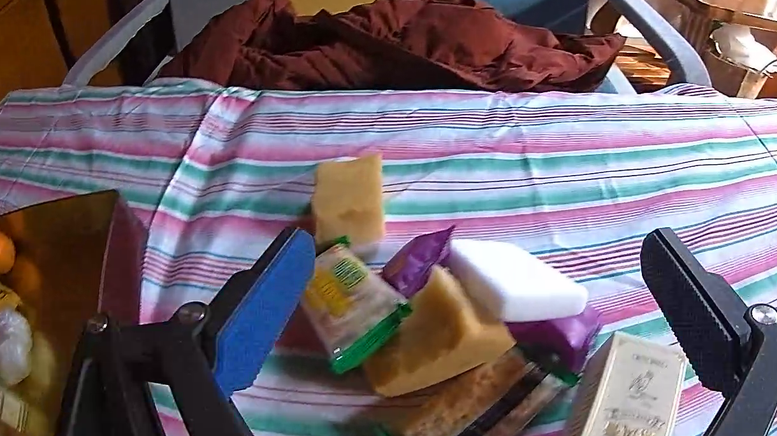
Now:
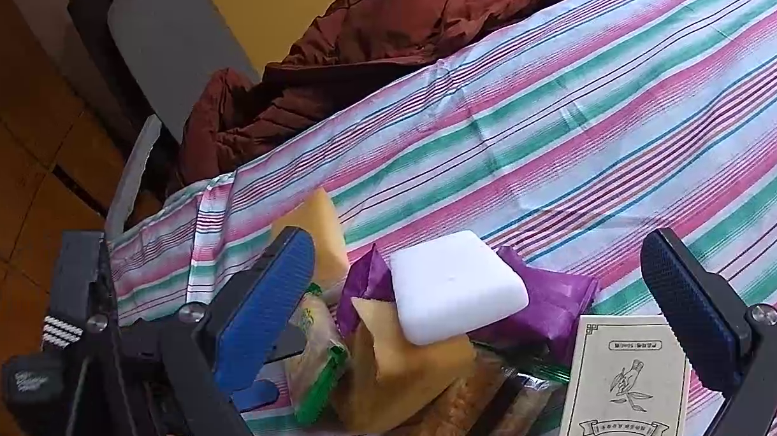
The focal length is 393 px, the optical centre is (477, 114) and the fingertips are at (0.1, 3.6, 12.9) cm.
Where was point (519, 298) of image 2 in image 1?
[576, 305]
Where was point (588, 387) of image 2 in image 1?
[614, 383]
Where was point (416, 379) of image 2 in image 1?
[461, 350]
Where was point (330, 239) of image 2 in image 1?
[384, 204]
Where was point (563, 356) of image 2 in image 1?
[573, 365]
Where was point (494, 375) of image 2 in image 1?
[519, 366]
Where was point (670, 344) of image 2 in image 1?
[673, 364]
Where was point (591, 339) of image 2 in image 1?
[620, 349]
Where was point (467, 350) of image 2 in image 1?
[509, 338]
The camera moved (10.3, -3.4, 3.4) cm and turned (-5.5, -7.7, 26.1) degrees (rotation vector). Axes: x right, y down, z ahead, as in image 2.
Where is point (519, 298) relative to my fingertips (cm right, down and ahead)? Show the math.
Match in image 1: (576, 305)
Lens distortion: too large to triangulate
Depth by eye ≈ 15.7 cm
Right of the camera ≈ 1.8 cm
Down from the camera ≈ 8.0 cm
From the fingertips = (right, down, depth) - fingertips = (1.8, 8.0, 15.7) - (0.1, 3.6, 12.9) = (1.7, 4.4, 2.8) cm
If I closed now, would that point be between the fingertips? no
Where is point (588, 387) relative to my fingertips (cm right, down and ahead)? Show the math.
Match in image 1: (614, 383)
Lens distortion: too large to triangulate
Depth by eye ≈ 12.6 cm
Right of the camera ≈ 4.5 cm
Down from the camera ≈ 11.1 cm
From the fingertips = (right, down, depth) - fingertips = (4.5, 11.1, 12.6) - (0.1, 3.6, 12.9) = (4.4, 7.5, -0.3) cm
If I closed now, would that point be between the fingertips? no
